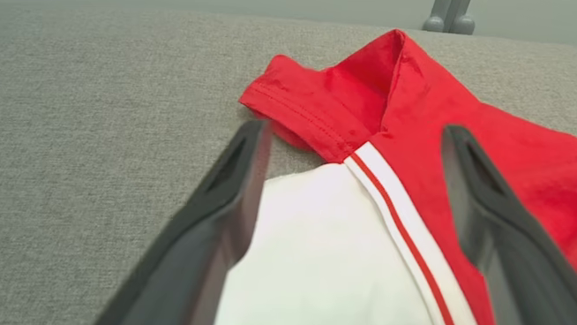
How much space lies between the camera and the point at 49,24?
1.130 feet

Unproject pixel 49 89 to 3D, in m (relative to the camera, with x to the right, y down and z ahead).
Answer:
(-0.152, -0.047, 0.289)

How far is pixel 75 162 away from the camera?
0.249 m

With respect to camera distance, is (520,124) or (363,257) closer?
(363,257)

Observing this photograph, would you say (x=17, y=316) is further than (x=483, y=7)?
No

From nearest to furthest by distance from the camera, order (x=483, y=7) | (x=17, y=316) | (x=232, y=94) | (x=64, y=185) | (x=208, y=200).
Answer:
(x=208, y=200), (x=17, y=316), (x=64, y=185), (x=232, y=94), (x=483, y=7)

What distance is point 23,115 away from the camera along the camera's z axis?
0.892ft

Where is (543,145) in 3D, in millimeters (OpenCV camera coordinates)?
(170, -10, 271)

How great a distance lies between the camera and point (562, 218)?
0.779 ft

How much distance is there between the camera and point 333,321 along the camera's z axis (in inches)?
7.78

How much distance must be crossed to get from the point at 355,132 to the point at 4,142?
0.656 feet

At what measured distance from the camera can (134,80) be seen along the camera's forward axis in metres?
0.301

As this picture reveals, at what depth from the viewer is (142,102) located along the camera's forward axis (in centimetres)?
28.5

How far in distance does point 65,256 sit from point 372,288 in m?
0.141

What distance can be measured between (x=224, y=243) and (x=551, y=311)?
55 mm

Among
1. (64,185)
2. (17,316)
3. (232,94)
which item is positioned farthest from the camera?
(232,94)

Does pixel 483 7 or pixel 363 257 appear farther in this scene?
pixel 483 7

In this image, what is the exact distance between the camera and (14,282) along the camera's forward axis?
0.203 metres

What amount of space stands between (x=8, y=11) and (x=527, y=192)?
15.96 inches

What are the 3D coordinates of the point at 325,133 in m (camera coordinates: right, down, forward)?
(0.023, -0.017, 0.261)

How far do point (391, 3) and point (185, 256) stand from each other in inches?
26.33

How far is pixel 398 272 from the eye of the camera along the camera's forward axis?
21.1 cm

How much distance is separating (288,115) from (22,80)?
0.578 feet
